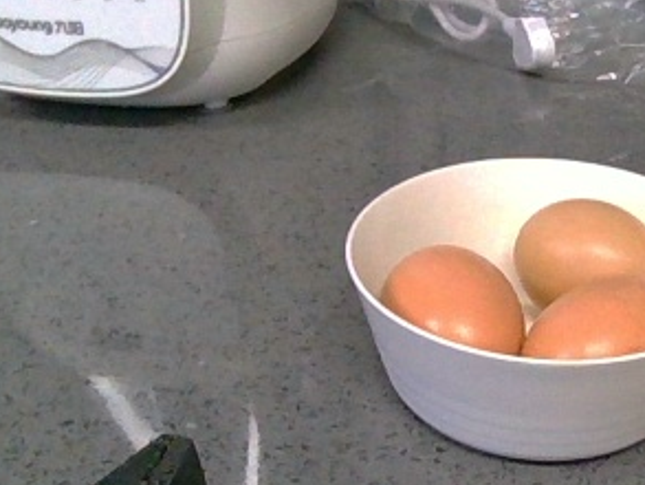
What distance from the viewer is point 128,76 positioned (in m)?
0.442

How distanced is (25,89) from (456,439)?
0.313 metres

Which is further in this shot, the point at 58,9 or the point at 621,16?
the point at 621,16

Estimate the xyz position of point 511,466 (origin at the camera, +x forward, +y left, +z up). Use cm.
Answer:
(24.0, -5.3, -6.3)

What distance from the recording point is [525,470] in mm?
238

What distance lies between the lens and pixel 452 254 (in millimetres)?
263

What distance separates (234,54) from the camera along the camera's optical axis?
0.453m

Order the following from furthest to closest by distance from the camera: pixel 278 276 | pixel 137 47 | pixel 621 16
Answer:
pixel 621 16 → pixel 137 47 → pixel 278 276

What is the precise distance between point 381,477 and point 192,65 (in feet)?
0.858

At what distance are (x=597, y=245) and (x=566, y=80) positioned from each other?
0.274m

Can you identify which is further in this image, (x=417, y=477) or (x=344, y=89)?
(x=344, y=89)

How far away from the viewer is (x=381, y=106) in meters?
0.488

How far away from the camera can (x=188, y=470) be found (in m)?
0.100

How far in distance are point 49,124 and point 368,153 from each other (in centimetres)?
17.4

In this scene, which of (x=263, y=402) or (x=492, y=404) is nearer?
(x=492, y=404)

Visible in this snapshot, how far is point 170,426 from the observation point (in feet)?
0.885

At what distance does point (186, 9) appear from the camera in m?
0.420

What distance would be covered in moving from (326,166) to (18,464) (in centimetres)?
20.9

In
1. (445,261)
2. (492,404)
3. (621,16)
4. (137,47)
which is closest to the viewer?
(492,404)

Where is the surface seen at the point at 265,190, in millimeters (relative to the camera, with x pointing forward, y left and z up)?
(404, 24, 23)

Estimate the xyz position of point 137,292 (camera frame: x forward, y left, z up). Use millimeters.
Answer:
(338, 67, -19)

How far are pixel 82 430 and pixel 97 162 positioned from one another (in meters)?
0.199

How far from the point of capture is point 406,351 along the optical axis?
0.234m
